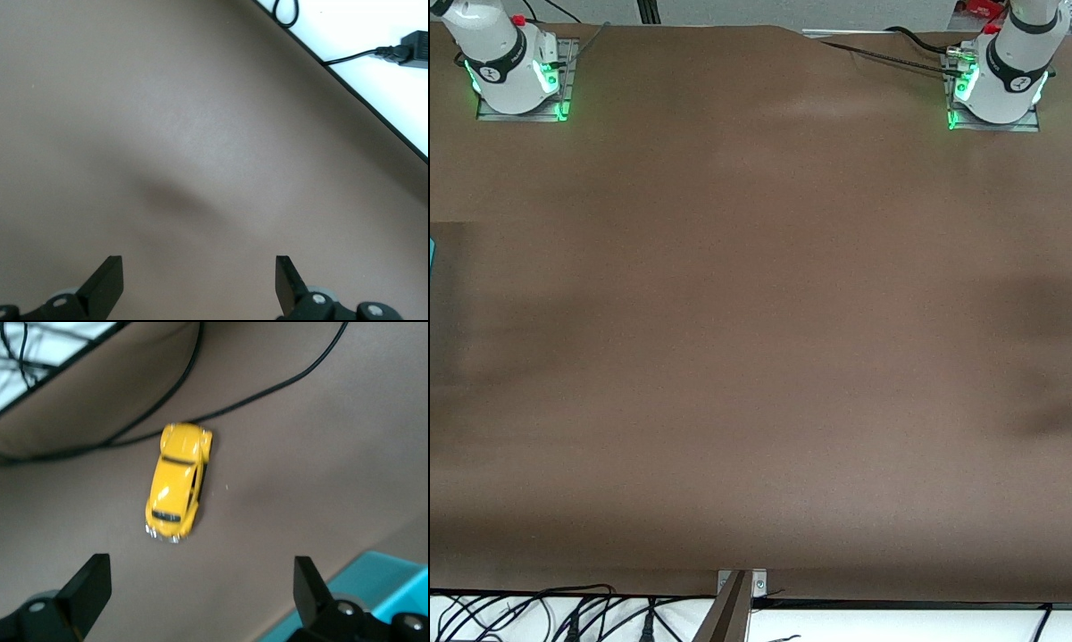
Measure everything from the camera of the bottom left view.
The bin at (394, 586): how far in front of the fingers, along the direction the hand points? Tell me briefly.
Roughly 4.2 cm.
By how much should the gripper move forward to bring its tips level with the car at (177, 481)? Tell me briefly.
The car at (177, 481): 12.2 cm.
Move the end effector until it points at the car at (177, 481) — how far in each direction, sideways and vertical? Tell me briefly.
The offset is 3.2 cm to the left and 1.7 cm up.
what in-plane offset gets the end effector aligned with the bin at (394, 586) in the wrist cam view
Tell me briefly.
Jog 12.6 cm to the right and 3.8 cm down.
